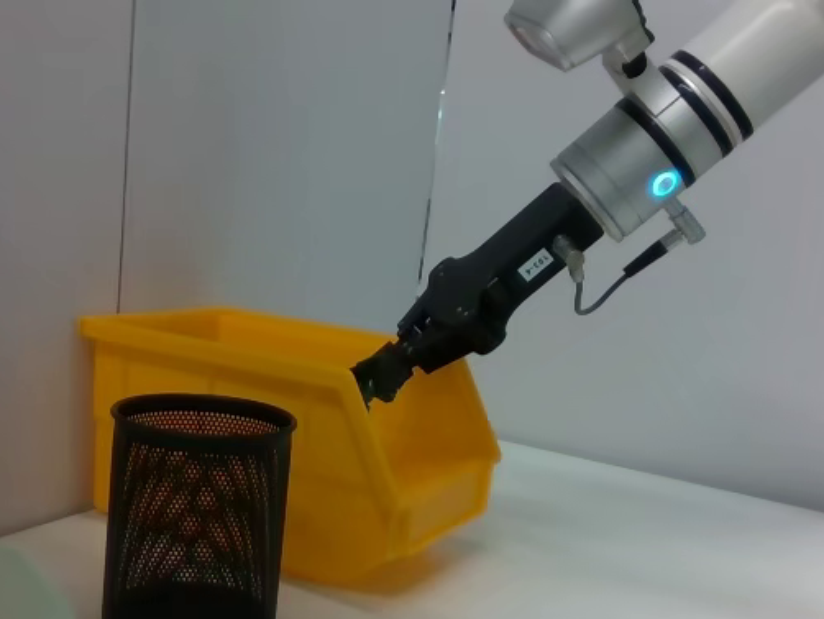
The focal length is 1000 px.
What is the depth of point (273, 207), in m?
0.73
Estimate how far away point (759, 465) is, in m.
0.83
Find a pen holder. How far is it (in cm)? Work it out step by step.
Location: (199, 529)
Edge pixels: (108, 527), (283, 536)
Span in the image = √((283 − 108)² + (536 − 527)²) = 175 px
True span ≈ 7.7 cm
Depth = focal length × true span ÷ span in the image = 1000 × 7.7 ÷ 175 = 44.0 cm
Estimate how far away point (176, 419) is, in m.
0.48
